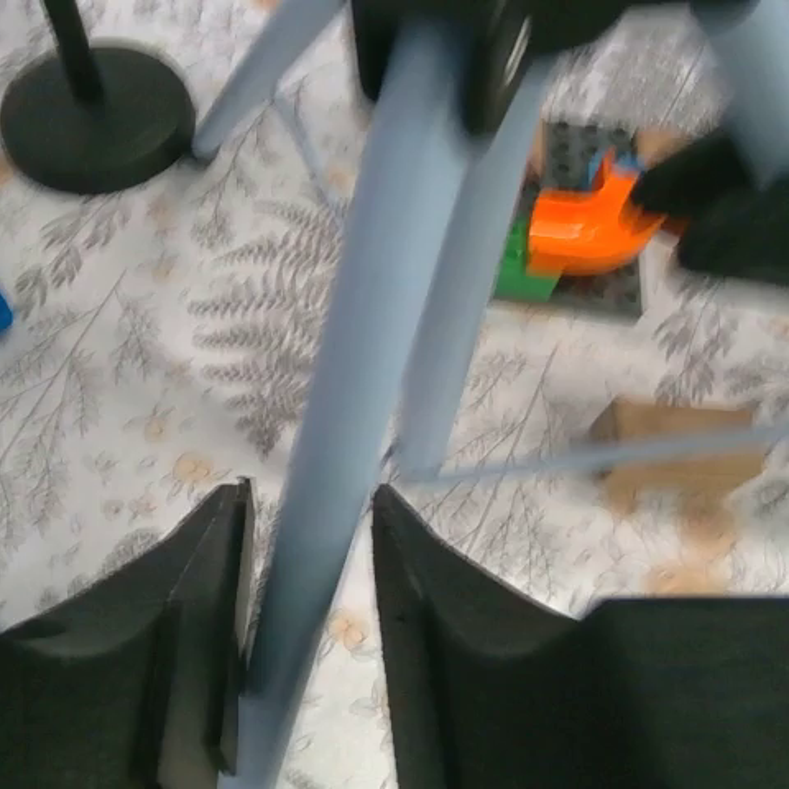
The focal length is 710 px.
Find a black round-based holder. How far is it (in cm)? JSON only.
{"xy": [96, 106], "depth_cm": 38.7}
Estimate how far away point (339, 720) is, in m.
0.273
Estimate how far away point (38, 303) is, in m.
0.354
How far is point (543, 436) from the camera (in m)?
0.326
